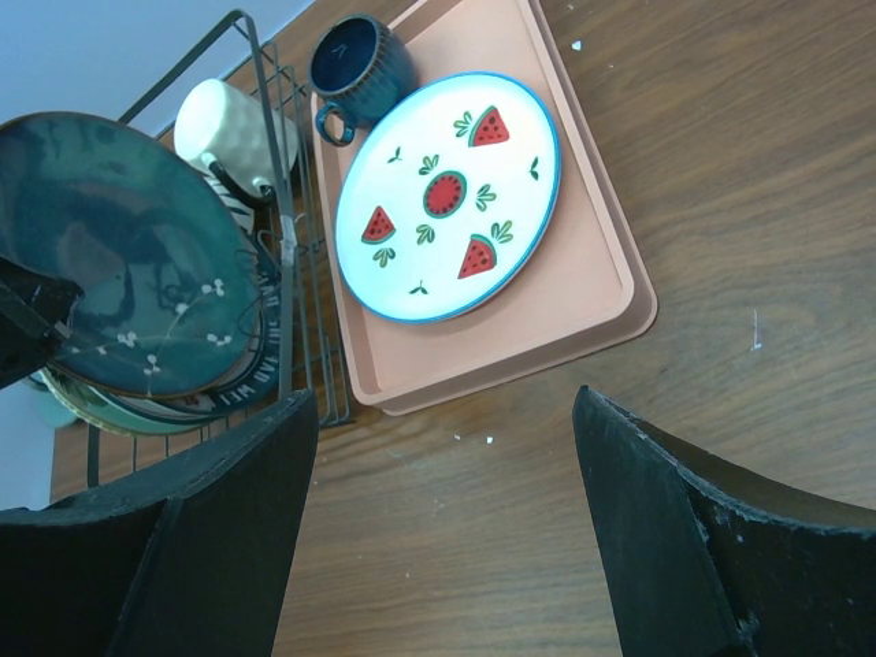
[INFO] the dish rack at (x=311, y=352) L/R of the fingertips: left
[INFO] the dish rack ahead of fingertips along the approach axis (centimeters): 23.2
[INFO] end effector approach offset of the plate at (x=448, y=195) (centimeters): 27.5
